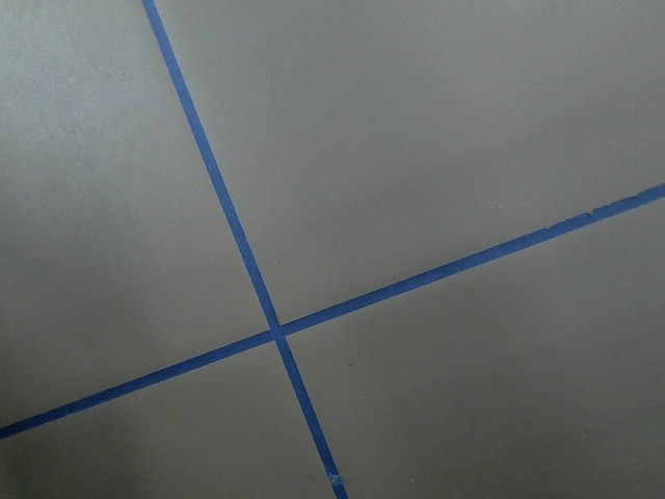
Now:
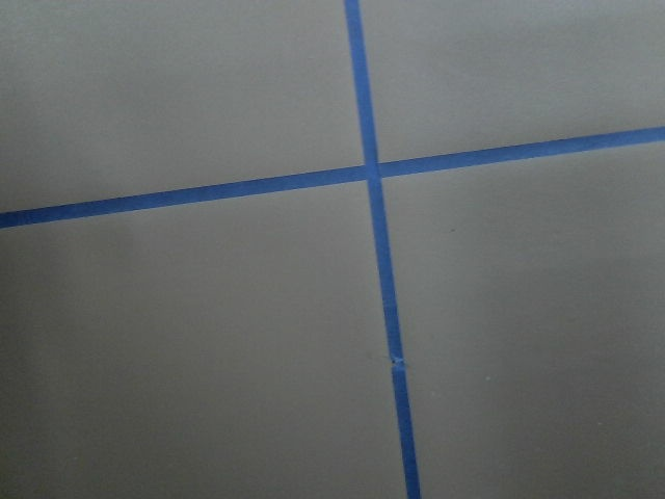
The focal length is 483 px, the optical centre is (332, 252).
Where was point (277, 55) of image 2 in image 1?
[188, 264]
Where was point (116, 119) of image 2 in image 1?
[92, 335]
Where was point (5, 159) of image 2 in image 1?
[28, 378]
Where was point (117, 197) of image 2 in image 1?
[104, 389]
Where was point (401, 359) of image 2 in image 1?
[337, 475]
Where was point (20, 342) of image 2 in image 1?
out of view
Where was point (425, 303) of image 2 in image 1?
[344, 427]
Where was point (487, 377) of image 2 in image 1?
[412, 479]
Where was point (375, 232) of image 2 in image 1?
[291, 378]
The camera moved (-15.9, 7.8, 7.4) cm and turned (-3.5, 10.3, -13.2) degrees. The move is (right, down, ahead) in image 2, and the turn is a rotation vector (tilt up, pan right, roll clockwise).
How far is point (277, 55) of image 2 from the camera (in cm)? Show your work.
In image 1: (188, 264)
Lens distortion: small
Without the rotation = (188, 264) rotated by (3.5, -10.3, 13.2) degrees = (92, 188)
Shift in x = 92 - 277 = -185 px
Pixels from centre = 92 - 332 = -240 px
Depth = (focal length × move right - pixels from centre × move ahead) / shift = (483 × (-15.9) - (-240) × 7.4) / (-185) = (-7679.7 - (-1776)) / (-185) = -5903.7 / (-185) = 31.9 cm
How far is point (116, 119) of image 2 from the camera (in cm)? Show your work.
In image 1: (92, 335)
Lens distortion: small
Without the rotation = (92, 335) rotated by (3.5, -10.3, 13.2) degrees = (-37, 239)
Shift in x = -37 - 116 = -153 px
Pixels from centre = -37 - 332 = -369 px
Depth = (focal length × move right - pixels from centre × move ahead) / shift = (483 × (-15.9) - (-369) × 7.4) / (-153) = (-7679.7 - (-2730.6)) / (-153) = -4949.1 / (-153) = 32.3 cm
